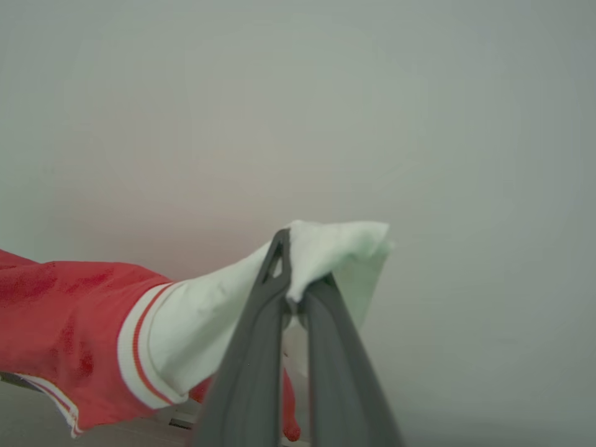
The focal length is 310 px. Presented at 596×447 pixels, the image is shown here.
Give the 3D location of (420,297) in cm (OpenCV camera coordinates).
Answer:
(13.7, 8.2, 34.0)

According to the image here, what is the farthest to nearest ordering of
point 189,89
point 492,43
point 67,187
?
point 67,187 > point 189,89 > point 492,43

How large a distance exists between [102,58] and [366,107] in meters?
0.275

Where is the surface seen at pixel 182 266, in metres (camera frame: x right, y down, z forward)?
(-0.147, 0.054, 0.380)

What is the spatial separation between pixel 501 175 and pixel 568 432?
41.3 centimetres

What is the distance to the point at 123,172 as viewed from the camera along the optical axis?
32.5 centimetres

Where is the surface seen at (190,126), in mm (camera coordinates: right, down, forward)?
(-107, -96, 296)

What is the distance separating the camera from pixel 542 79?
0.792 ft

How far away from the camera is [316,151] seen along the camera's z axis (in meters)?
0.283

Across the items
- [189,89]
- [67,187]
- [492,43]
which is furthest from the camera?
[67,187]

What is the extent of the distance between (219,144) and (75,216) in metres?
0.231

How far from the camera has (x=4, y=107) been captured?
0.313 meters

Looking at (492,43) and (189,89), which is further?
(189,89)

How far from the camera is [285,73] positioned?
280 mm

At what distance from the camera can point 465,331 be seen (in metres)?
0.353

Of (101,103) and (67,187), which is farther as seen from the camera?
(67,187)

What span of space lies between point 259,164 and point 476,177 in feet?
0.646

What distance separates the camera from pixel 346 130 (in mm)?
277

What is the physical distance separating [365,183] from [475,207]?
102 millimetres

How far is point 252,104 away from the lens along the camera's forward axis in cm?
29.3

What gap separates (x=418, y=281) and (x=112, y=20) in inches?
16.39

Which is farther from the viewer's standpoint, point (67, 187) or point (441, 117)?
point (67, 187)

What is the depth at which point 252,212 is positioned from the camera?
0.322 metres
